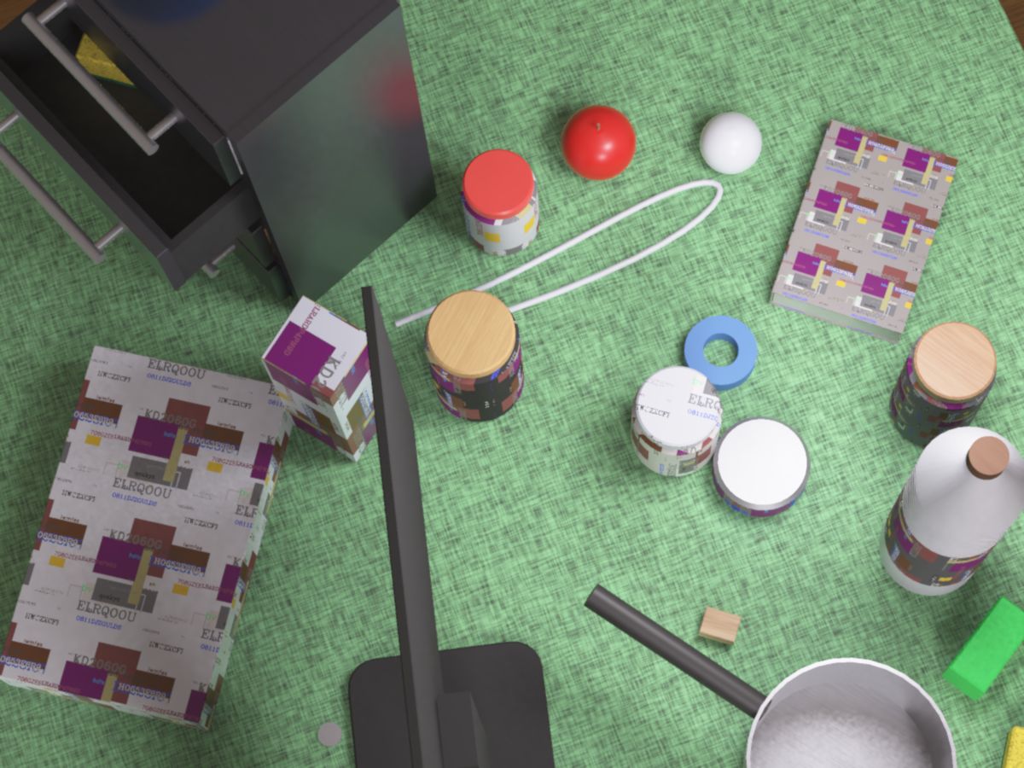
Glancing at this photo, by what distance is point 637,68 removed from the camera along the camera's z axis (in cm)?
207.4

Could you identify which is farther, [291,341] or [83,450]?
[83,450]

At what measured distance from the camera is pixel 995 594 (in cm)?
191.7

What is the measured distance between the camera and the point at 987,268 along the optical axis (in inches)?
78.88

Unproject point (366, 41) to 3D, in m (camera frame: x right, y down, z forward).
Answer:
(-0.111, -0.261, 1.674)

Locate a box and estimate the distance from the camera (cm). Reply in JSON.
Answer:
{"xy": [323, 377], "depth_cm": 178.6}

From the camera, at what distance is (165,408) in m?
1.940

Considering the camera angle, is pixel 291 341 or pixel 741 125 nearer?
pixel 291 341

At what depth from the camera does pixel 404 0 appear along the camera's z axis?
2.104 meters

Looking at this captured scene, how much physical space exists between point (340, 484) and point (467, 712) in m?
0.395

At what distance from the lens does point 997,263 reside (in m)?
2.005

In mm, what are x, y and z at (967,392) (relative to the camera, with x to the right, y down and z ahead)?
(376, 7, 1816)

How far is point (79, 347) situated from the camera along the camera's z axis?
2.015 m

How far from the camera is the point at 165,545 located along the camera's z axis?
1.904m

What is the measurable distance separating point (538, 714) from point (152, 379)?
450mm

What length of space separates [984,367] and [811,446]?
7.86 inches

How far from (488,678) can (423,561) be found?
0.223 m

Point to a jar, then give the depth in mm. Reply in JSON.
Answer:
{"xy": [500, 202], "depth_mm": 1930}
